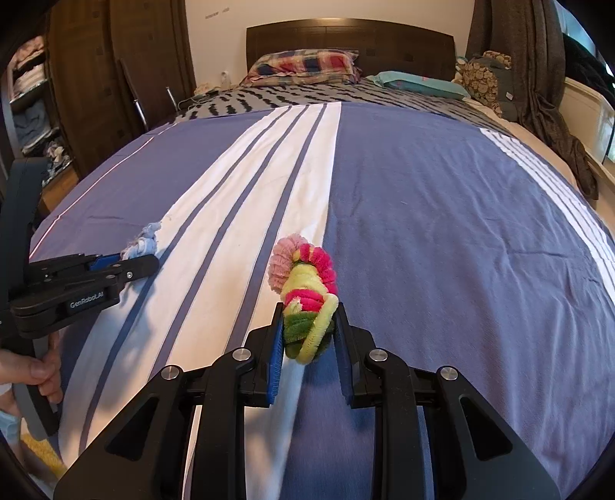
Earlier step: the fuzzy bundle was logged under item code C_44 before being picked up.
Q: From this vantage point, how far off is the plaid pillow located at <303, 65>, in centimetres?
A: 99.9
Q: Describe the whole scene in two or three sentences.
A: A gripper in the foreground holds a fuzzy bundle of pink, yellow and green above a bed covered with a blue and white striped cloth. A second black gripper, held by a hand, reaches in from the left with something light blue at its tip. Behind them are pillows, a dark headboard, a brown curtain on the right and a wardrobe with open shelves on the left.
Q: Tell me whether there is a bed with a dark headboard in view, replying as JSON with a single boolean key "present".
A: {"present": true}
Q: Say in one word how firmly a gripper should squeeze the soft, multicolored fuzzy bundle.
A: Gently
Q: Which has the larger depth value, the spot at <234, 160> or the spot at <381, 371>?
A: spot at <234, 160>
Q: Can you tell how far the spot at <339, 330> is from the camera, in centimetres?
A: 9.4
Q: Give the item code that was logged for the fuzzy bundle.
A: C_44
